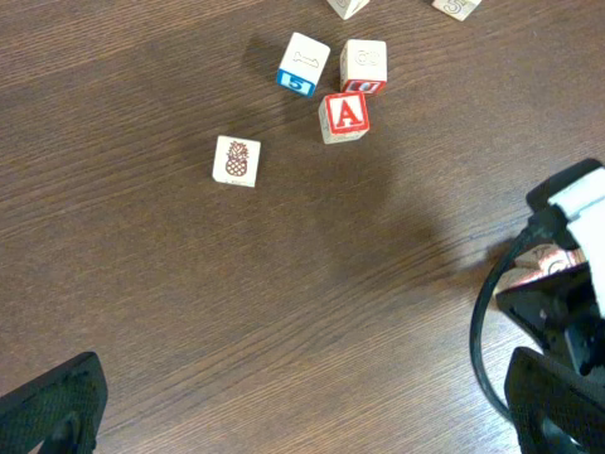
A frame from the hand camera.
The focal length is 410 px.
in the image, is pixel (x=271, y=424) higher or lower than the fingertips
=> lower
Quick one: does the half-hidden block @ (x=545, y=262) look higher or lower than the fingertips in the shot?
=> higher
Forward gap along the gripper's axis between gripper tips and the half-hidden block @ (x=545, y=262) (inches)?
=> 8.0 in
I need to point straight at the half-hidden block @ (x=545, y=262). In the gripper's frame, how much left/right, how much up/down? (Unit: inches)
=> right by 7.3 in / down by 3.7 in
